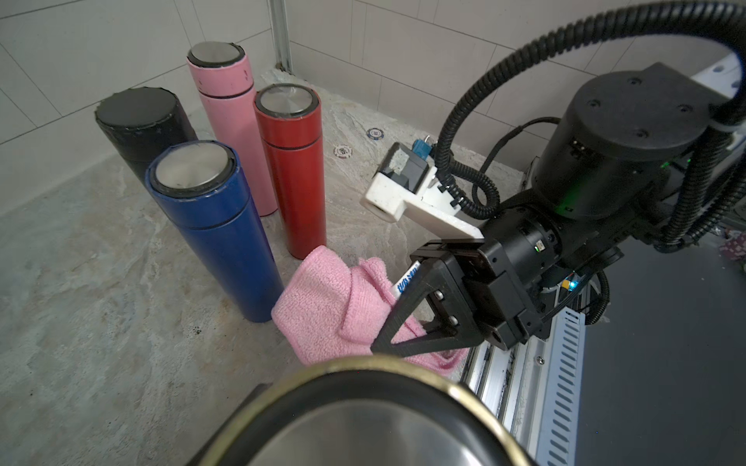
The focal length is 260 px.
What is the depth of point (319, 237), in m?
0.378
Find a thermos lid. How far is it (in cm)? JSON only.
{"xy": [195, 167], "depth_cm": 18.7}
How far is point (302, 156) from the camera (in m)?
0.263
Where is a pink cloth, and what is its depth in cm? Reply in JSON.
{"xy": [332, 308], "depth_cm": 19.4}
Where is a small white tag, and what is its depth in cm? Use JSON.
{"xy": [400, 285], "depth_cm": 20.1}
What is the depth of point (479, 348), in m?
0.354
